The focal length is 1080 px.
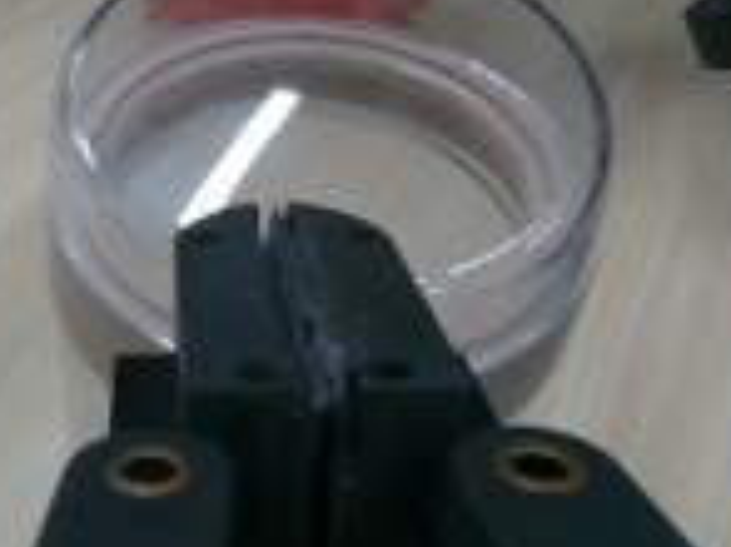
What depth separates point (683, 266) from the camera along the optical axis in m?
0.300

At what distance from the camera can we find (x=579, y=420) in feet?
0.846

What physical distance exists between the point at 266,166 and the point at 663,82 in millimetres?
224

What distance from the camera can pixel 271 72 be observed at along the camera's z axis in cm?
17.7

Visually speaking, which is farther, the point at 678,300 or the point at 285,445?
the point at 678,300

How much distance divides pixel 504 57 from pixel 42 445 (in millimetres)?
128

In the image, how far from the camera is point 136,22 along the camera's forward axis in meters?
0.161

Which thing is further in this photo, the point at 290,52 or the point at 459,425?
the point at 290,52

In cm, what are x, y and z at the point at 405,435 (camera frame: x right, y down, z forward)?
(0.3, 1.2, 8.1)

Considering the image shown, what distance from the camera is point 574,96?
0.163 m

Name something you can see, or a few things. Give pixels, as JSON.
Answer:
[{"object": "clear round glass", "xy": [330, 131]}]

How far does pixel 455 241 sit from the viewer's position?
0.165 m

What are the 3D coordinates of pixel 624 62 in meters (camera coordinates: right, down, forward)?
(0.082, -0.069, 0.365)

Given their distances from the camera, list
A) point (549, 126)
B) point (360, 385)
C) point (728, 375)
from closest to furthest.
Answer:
1. point (360, 385)
2. point (549, 126)
3. point (728, 375)

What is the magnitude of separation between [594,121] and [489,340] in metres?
0.045

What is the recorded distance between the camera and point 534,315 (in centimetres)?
13.5

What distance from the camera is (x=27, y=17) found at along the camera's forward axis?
1.108 ft

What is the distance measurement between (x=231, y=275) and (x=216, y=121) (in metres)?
0.074
